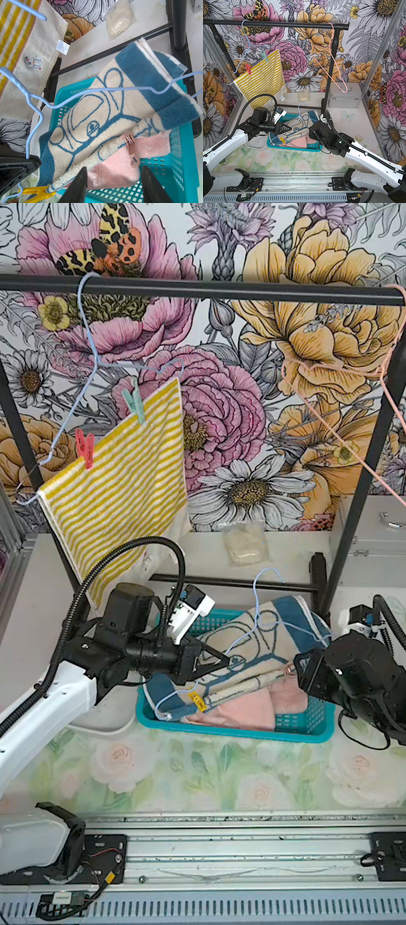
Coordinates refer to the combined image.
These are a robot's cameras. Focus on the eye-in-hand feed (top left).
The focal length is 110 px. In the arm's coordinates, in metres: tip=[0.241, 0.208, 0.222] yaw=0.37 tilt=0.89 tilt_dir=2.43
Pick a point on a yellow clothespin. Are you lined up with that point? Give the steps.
Yellow clothespin: pixel (36, 192)
Going straight down, the gripper lands at: (157, 154)
Offset right in the picture: about -0.178 m
Offset up in the picture: about -0.058 m
Picture right, in the arm's axes = (cos(yaw), sin(yaw)) = (cos(0.37), sin(0.37)) = (0.932, 0.362)
Picture up, in the arm's axes = (-sin(yaw), cos(yaw)) = (-0.362, 0.932)
Move = offset right * picture right + offset up * picture up = -0.178 * (0.932, 0.362) + (-0.058) * (-0.362, 0.932) = (-0.145, -0.118) m
Goal = tip + move = (0.241, 0.208) + (-0.145, -0.118) = (0.096, 0.090) m
Distance to move = sqrt((-0.145)^2 + (-0.118)^2) = 0.187 m
Lined up (within 0.02 m)? 0.187 >= 0.02, so no
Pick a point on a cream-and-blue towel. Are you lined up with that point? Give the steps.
Cream-and-blue towel: pixel (95, 112)
Going straight down, the gripper lands at: (157, 154)
Offset right in the picture: about -0.117 m
Offset up in the picture: about 0.083 m
Picture right, in the arm's axes = (cos(yaw), sin(yaw)) = (cos(0.37), sin(0.37)) = (0.932, 0.362)
Picture up, in the arm's axes = (-sin(yaw), cos(yaw)) = (-0.362, 0.932)
Move = offset right * picture right + offset up * picture up = -0.117 * (0.932, 0.362) + 0.083 * (-0.362, 0.932) = (-0.139, 0.035) m
Goal = tip + move = (0.241, 0.208) + (-0.139, 0.035) = (0.102, 0.243) m
Distance to move = sqrt((-0.139)^2 + 0.035^2) = 0.143 m
Lined up (within 0.02 m)? 0.143 >= 0.02, so no
